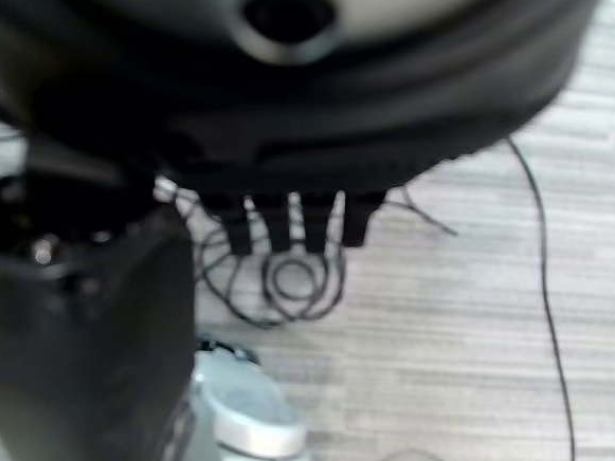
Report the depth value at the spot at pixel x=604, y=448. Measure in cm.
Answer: 44.0 cm.
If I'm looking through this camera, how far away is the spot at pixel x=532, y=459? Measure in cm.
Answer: 44.0 cm.
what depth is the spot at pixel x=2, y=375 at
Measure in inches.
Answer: 2.5 in.
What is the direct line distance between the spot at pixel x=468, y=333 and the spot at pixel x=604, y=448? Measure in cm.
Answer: 25.8 cm.
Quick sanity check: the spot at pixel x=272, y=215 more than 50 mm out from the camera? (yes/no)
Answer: Yes.
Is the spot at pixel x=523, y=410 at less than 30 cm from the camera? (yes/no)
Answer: No.
